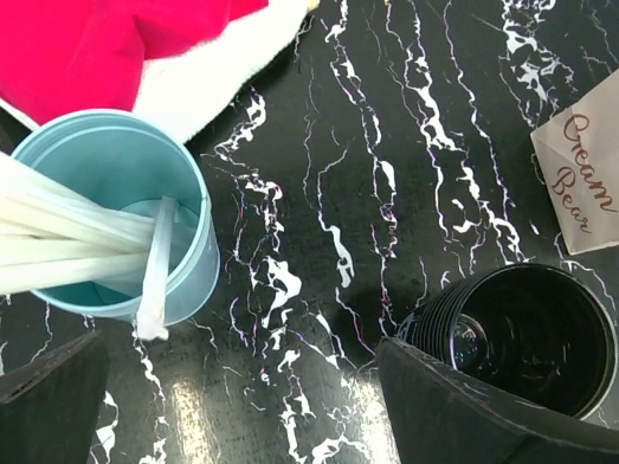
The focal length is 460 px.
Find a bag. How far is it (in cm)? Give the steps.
Location: (582, 145)
Edge pixels: (579, 101), (579, 252)
Size in the image = 252 - 101 = 151 px
Physical size ~ 11.8 cm
Depth = focal length * physical size / size in the image = 460 * 11.8 / 151 = 35.9 cm
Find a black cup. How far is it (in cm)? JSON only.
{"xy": [522, 328], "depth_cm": 29.7}
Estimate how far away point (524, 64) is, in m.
0.410
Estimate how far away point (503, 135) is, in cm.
40.1
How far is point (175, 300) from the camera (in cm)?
30.8
